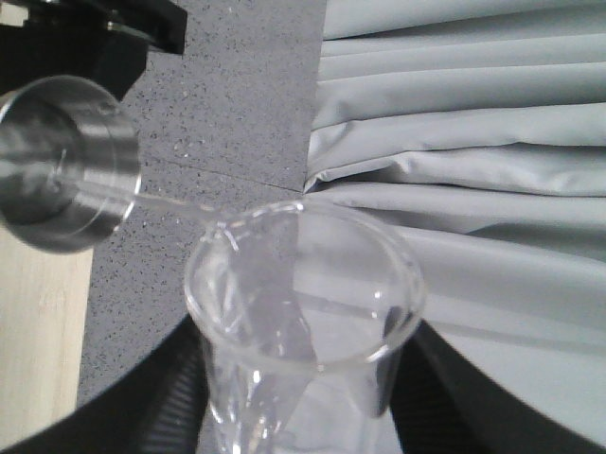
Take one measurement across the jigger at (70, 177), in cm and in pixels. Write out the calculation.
Actual span ≈ 4.5 cm
Edges: (70, 76), (70, 253)
Span in pixels = 253 − 76 = 177 px
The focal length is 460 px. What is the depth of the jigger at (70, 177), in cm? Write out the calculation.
Depth = focal length × actual span ÷ span in pixels = 460 × 4.5 ÷ 177 = 11.7 cm
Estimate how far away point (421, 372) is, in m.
0.091
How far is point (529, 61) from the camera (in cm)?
48.8
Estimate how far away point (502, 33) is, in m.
0.534
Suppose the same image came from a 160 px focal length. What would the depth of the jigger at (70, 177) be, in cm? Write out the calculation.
Depth = focal length × actual span ÷ span in pixels = 160 × 4.5 ÷ 177 = 4.1 cm
